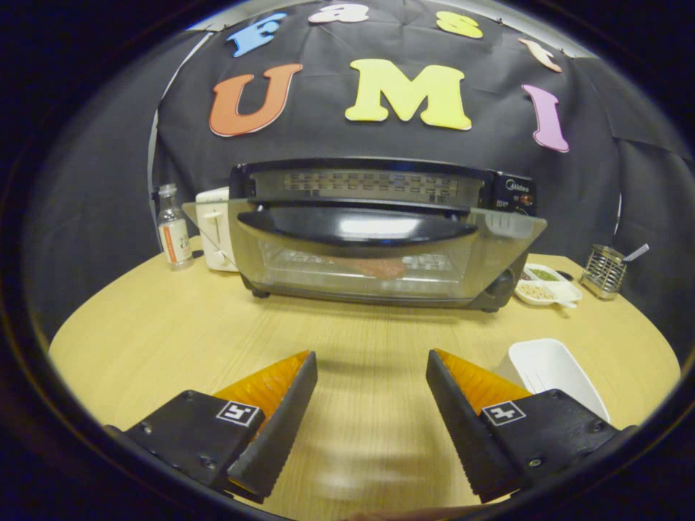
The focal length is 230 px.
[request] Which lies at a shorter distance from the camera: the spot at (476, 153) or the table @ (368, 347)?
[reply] The table @ (368, 347)
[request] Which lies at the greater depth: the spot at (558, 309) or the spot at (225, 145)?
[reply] The spot at (225, 145)
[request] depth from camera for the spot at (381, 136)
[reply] Approximately 531 mm
